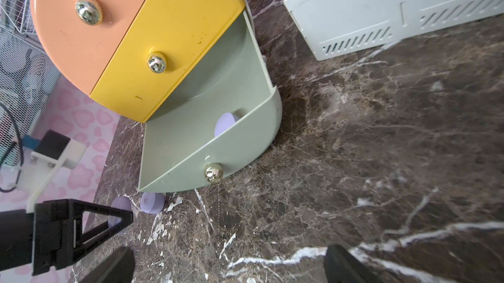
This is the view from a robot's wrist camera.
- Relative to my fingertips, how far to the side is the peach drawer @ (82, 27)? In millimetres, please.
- 150 millimetres to the left
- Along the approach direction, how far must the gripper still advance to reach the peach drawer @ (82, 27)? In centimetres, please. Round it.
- about 17 centimetres
